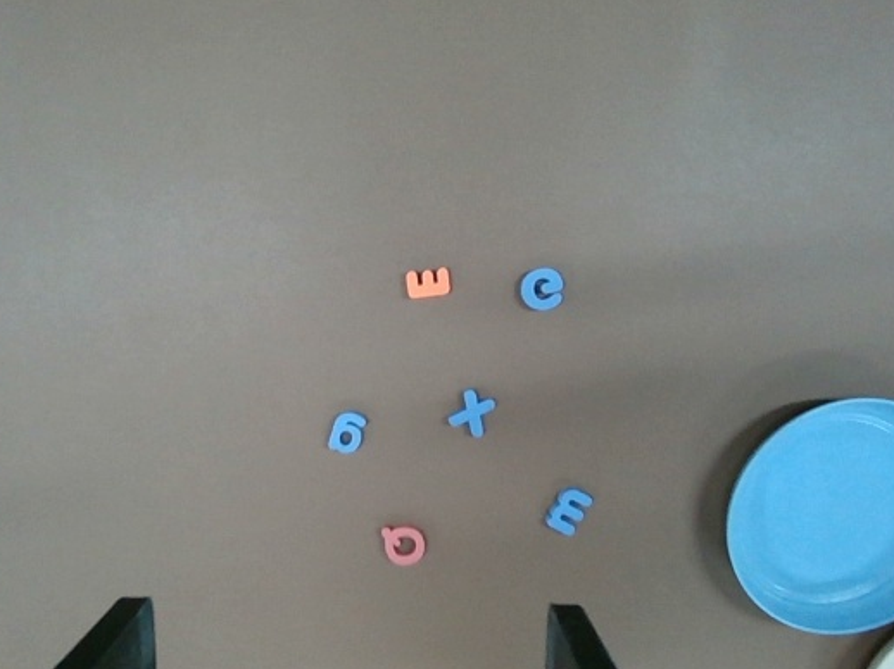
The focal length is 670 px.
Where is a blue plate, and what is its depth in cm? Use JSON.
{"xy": [834, 504], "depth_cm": 54.8}
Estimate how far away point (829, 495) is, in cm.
54.6
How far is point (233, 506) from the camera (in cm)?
54.2
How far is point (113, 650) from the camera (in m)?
0.128
